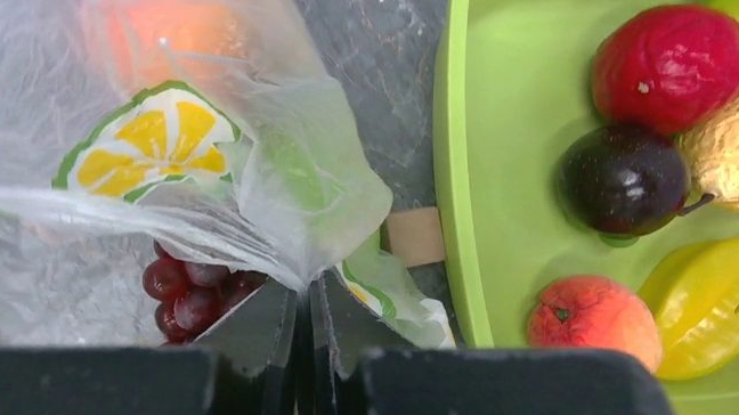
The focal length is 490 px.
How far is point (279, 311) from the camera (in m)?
0.094
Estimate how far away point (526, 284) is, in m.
0.307
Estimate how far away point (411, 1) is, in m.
0.306
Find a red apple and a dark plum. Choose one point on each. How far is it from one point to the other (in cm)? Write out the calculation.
Red apple: at (673, 60), depth ≈ 25.4 cm
Dark plum: at (623, 171), depth ≈ 25.7 cm
Difference across the image ≈ 6.2 cm
Depth difference = 25.7 - 25.4 = 0.3 cm
Total distance = sqrt(difference across the image^2 + depth difference^2) = sqrt(6.2^2 + 0.3^2) = 6.2 cm
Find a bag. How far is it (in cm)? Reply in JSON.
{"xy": [89, 104], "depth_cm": 25.5}
